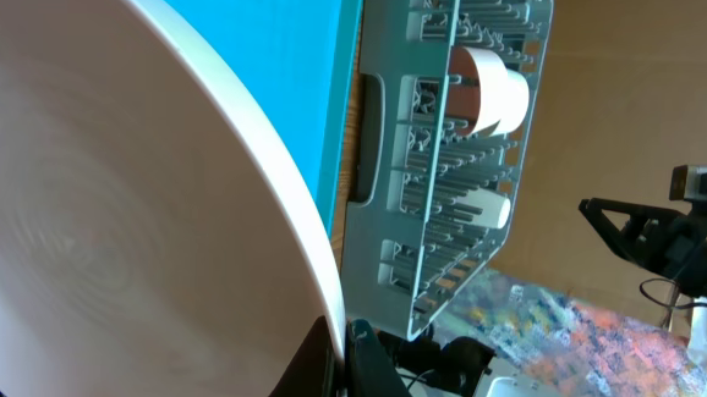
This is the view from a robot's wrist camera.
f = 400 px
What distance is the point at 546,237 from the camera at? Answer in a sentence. By my estimate, the point at 546,237 is 106 cm from the camera.
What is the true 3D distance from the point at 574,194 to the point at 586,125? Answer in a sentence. Between the point at 574,194 and the point at 586,125, the distance is 17 cm.
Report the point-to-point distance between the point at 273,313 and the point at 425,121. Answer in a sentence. The estimated distance from the point at 425,121 to the point at 273,313 is 36 cm.
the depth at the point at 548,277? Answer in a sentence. From the viewpoint of this photo, the point at 548,277 is 106 cm away.
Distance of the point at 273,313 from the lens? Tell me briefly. The depth of the point at 273,313 is 11 cm.
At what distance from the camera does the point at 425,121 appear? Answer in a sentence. From the lens, the point at 425,121 is about 43 cm away.
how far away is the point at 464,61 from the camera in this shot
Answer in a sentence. Seen from the camera, the point at 464,61 lies at a depth of 48 cm.
